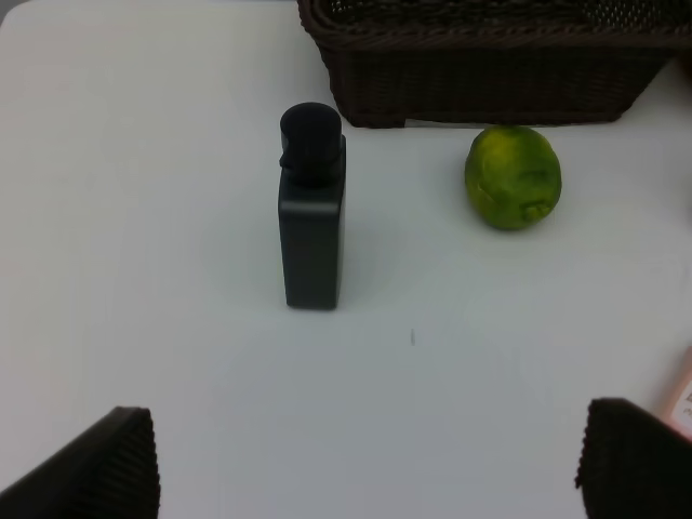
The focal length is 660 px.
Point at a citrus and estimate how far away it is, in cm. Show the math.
Location: (513, 176)
Opposite edges: (513, 127), (513, 230)
Apparent size = 230 - 127 = 103 px
True size ≈ 7.3 cm
Depth = focal length × true size / apparent size = 660 × 7.3 / 103 = 46.8 cm
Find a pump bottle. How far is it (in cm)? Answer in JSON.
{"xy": [310, 216], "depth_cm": 34.8}
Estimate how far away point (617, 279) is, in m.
0.460
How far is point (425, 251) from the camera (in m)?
0.469
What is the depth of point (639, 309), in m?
0.445
